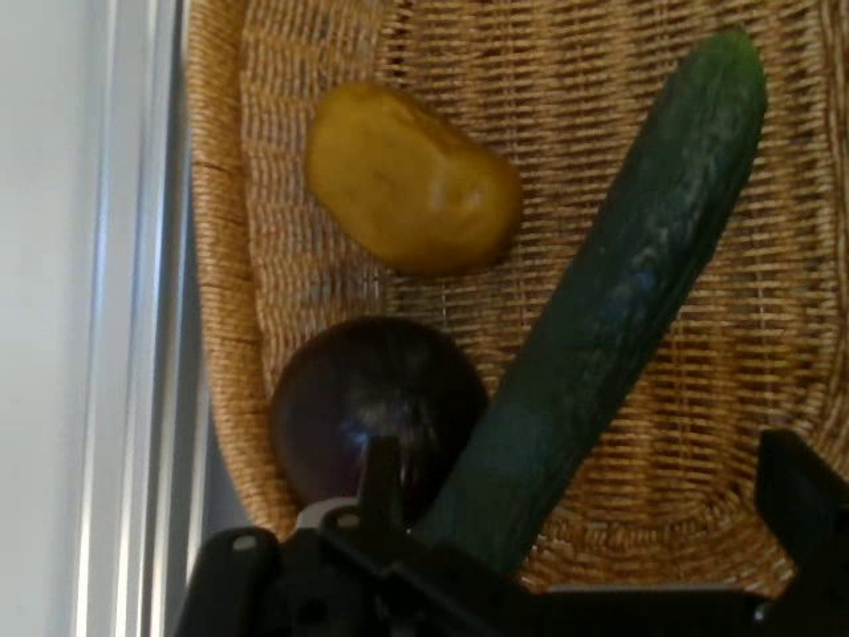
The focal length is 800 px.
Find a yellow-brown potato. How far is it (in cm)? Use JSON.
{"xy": [413, 193], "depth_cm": 29.3}
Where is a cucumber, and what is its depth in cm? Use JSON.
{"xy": [624, 305], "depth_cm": 25.0}
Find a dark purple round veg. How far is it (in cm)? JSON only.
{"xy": [378, 413], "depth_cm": 27.1}
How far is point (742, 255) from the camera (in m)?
0.288
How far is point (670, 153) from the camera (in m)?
0.257
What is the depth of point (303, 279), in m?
0.339
